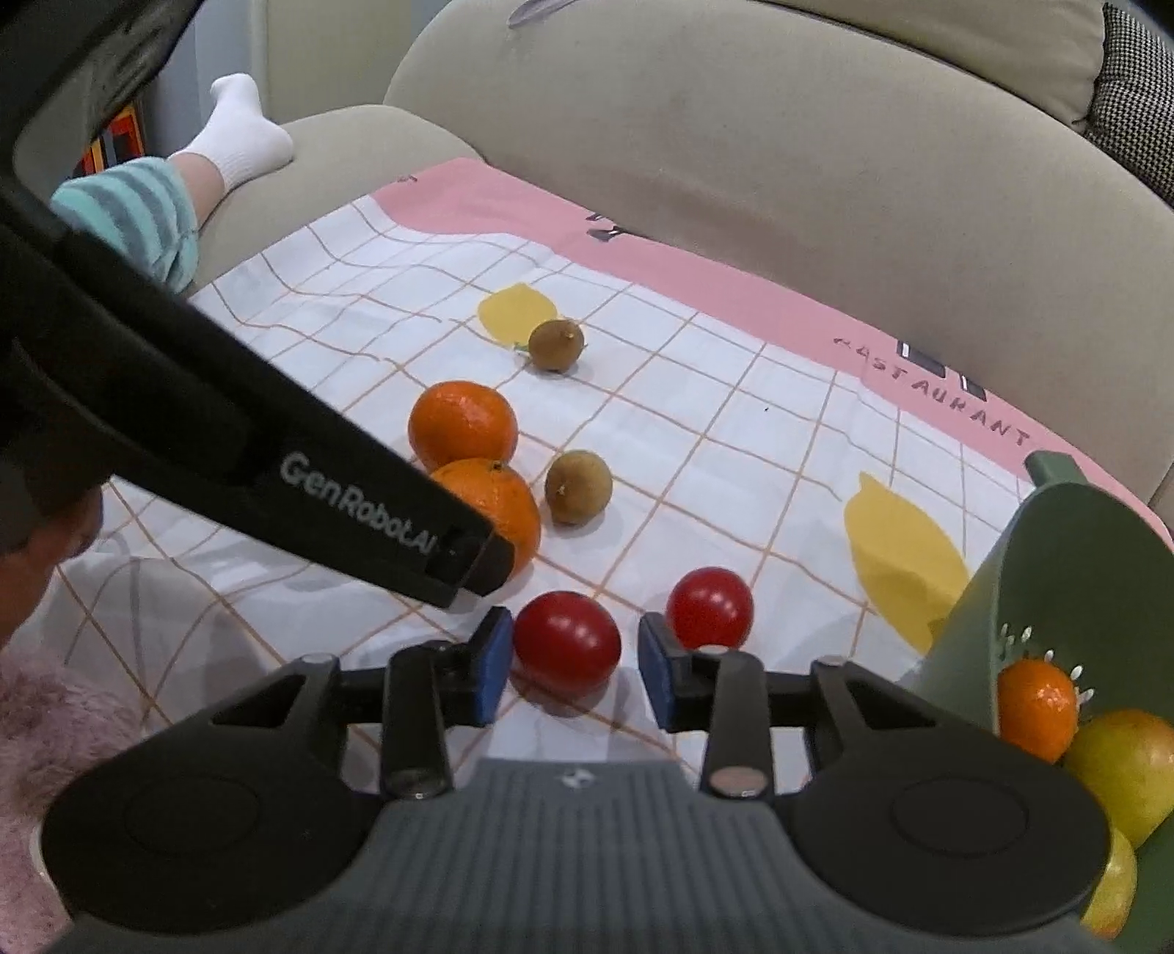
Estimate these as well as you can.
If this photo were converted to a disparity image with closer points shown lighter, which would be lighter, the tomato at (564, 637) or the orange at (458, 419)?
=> the tomato
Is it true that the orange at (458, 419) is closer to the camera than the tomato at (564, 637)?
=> no
